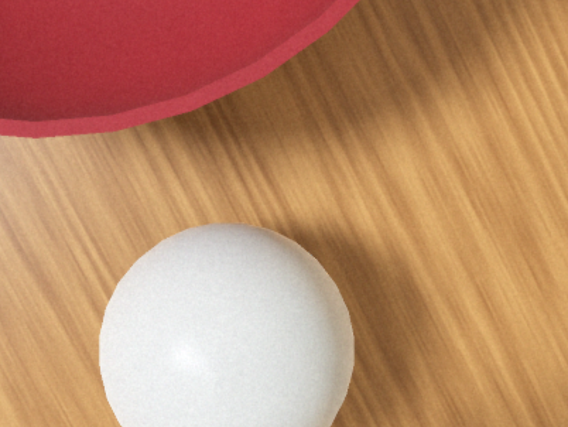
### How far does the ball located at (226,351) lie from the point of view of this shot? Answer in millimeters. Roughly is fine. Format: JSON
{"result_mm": 146}

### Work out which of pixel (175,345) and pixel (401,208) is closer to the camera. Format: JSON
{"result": "pixel (175,345)"}

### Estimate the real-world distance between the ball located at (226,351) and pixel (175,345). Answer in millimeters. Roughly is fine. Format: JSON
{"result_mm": 10}

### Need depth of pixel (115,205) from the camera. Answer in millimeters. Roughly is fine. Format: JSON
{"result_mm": 200}

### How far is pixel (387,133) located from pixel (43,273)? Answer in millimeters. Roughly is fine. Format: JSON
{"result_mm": 100}

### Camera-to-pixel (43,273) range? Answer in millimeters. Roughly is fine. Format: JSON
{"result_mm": 201}

